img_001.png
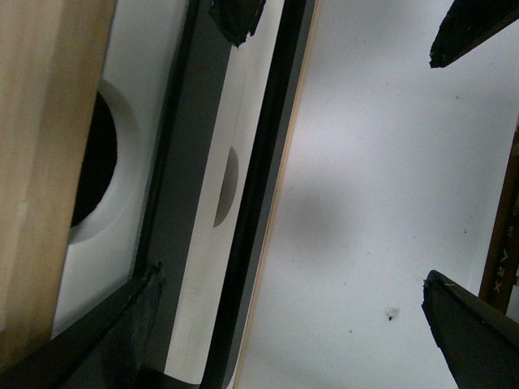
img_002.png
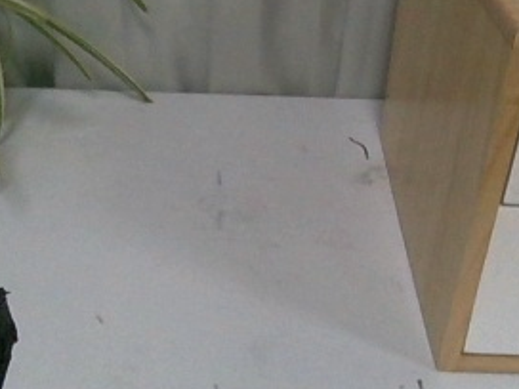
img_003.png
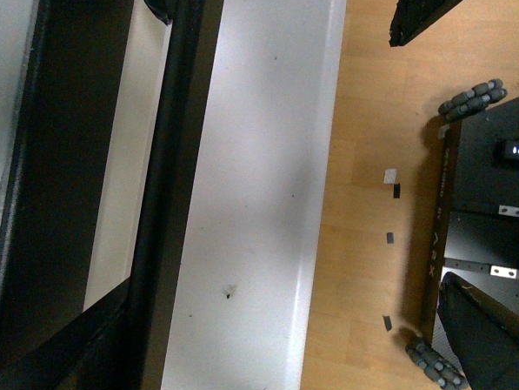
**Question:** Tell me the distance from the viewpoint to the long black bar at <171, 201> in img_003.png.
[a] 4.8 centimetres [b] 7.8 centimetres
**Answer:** [b] 7.8 centimetres

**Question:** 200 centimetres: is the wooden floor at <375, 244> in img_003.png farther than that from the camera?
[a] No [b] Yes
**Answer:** [a] No

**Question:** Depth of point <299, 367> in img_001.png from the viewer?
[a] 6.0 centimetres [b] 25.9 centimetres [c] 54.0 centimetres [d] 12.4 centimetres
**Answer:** [b] 25.9 centimetres

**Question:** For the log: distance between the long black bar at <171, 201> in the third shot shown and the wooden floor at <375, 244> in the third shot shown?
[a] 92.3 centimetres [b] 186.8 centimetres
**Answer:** [a] 92.3 centimetres

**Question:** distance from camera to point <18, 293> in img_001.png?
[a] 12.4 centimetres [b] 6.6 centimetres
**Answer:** [b] 6.6 centimetres

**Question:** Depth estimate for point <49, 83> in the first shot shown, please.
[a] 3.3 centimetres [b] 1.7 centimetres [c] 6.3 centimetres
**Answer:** [c] 6.3 centimetres

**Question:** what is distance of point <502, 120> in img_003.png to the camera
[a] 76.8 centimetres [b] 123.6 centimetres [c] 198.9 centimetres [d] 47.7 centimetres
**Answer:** [a] 76.8 centimetres

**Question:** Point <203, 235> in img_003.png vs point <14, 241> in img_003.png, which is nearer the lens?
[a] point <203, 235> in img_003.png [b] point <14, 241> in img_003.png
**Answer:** [b] point <14, 241> in img_003.png

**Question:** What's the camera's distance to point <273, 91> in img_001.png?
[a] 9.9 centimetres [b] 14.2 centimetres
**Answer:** [a] 9.9 centimetres

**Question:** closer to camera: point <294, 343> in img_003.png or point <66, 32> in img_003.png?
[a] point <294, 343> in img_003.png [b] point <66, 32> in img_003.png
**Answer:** [b] point <66, 32> in img_003.png

